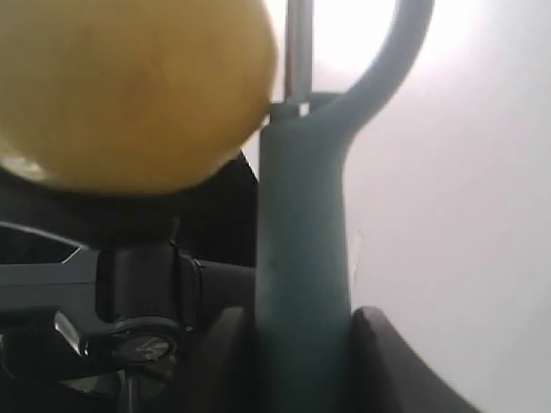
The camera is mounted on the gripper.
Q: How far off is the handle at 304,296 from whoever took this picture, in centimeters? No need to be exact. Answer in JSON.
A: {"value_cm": 10}
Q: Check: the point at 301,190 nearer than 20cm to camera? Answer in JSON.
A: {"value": true}
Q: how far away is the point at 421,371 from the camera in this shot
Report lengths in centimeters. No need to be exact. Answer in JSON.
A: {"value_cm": 9}
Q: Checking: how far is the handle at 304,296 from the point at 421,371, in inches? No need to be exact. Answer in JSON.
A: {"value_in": 1}
